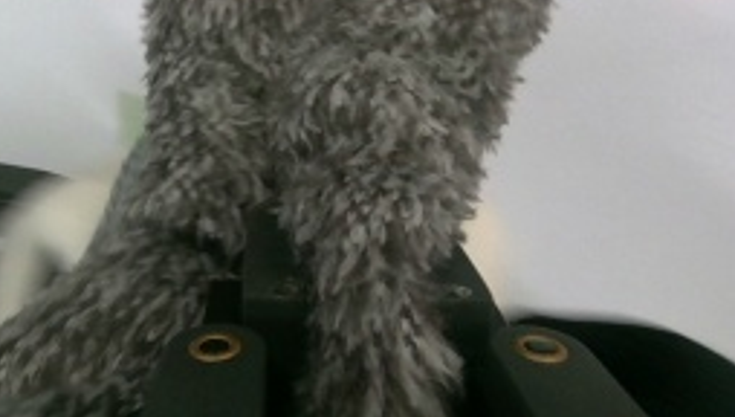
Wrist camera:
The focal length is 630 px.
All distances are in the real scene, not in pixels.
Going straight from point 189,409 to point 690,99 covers 20 cm.
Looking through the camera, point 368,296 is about 7 cm away.
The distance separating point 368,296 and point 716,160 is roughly 17 cm.
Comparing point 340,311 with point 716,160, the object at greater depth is point 716,160.
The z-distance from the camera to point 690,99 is 21 cm.
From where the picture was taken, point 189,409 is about 6 cm away.
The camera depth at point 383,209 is 8 cm.
